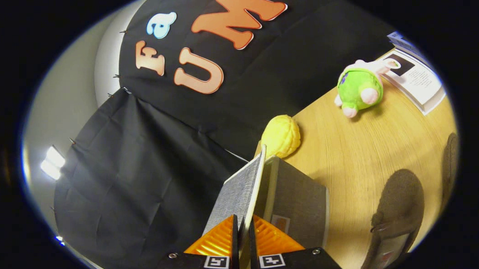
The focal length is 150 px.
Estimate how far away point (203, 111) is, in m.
0.917
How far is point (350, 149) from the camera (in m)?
0.288
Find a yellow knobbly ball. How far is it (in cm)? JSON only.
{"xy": [282, 136], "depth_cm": 45.8}
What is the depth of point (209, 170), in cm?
93.8
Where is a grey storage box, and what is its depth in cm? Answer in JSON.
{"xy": [296, 202], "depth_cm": 20.9}
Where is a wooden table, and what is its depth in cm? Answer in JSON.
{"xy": [355, 147], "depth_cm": 27.4}
